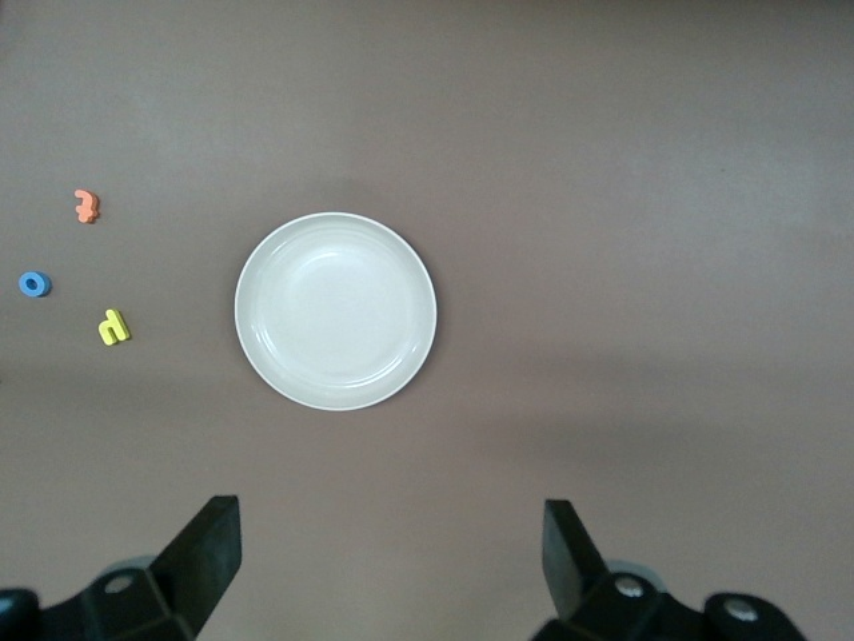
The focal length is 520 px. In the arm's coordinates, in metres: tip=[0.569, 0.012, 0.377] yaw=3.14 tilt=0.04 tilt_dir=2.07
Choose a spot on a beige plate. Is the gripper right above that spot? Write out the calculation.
Beige plate: at (336, 310)
Spot straight below the gripper: (409, 326)
Gap right in the picture ≈ -0.073 m
Gap up in the picture ≈ 0.017 m
Picture right, in the arm's axes = (cos(yaw), sin(yaw)) = (cos(3.14), sin(3.14)) = (-1.000, 0.002)
Picture up, in the arm's axes = (-sin(yaw), cos(yaw)) = (-0.002, -1.000)
Move = gap right * picture right + gap up * picture up = -0.073 * (-1.000, 0.002) + 0.017 * (-0.002, -1.000) = (0.073, -0.017) m
New position = tip + move = (0.569, 0.012) + (0.073, -0.017) = (0.642, -0.005) m
Length of the move = sqrt(0.073^2 + (-0.017)^2) = 0.075 m
Lined up (within 0.02 m)? 0.075 >= 0.02, so no
